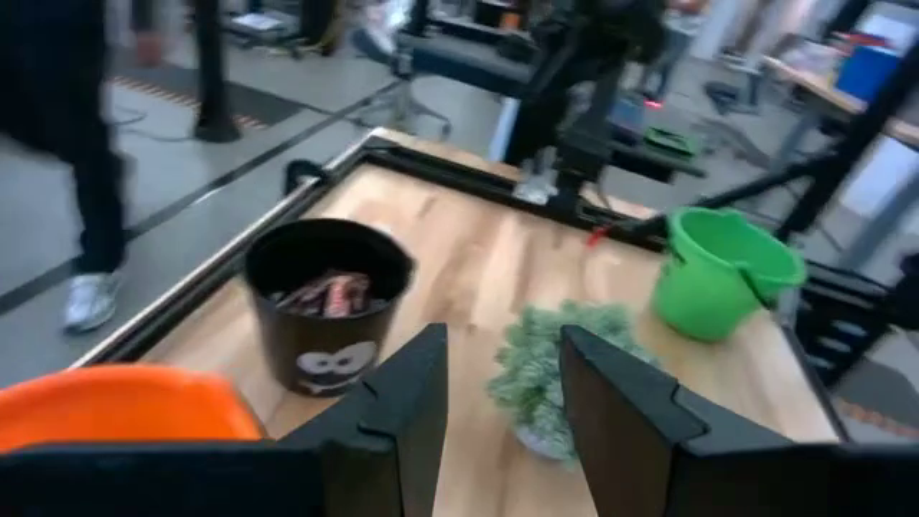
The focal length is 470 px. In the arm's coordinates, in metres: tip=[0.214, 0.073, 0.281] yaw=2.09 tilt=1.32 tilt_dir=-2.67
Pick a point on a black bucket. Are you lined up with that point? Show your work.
Black bucket: pixel (320, 349)
Going straight down, the gripper lands: below the image
Offset right in the image ≈ -0.087 m
Offset up in the image ≈ 0.191 m
Image right, in the arm's axes = (cos(yaw), sin(yaw)) = (cos(2.09), sin(2.09)) = (-0.496, 0.868)
Image up, in the arm's axes = (-sin(yaw), cos(yaw)) = (-0.868, -0.496)
Move = offset right * image right + offset up * image up = -0.087 * (-0.496, 0.868) + 0.191 * (-0.868, -0.496) = (-0.123, -0.170) m
Target = tip + move = (0.214, 0.073) + (-0.123, -0.170) = (0.091, -0.097) m
Length of the move = sqrt((-0.123)^2 + (-0.170)^2) = 0.210 m
Lined up (within 0.02 m)? 0.210 >= 0.02, so no
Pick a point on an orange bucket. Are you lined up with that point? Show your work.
Orange bucket: pixel (135, 402)
Going straight down, the gripper lands: below the image
Offset right in the image ≈ -0.168 m
Offset up in the image ≈ 0.091 m
Image right, in the arm's axes = (cos(yaw), sin(yaw)) = (cos(2.09), sin(2.09)) = (-0.496, 0.868)
Image up, in the arm's axes = (-sin(yaw), cos(yaw)) = (-0.868, -0.496)
Move = offset right * image right + offset up * image up = -0.168 * (-0.496, 0.868) + 0.091 * (-0.868, -0.496) = (0.004, -0.191) m
Target = tip + move = (0.214, 0.073) + (0.004, -0.191) = (0.218, -0.118) m
Length of the move = sqrt(0.004^2 + (-0.191)^2) = 0.191 m
Lined up (within 0.02 m)? 0.191 >= 0.02, so no
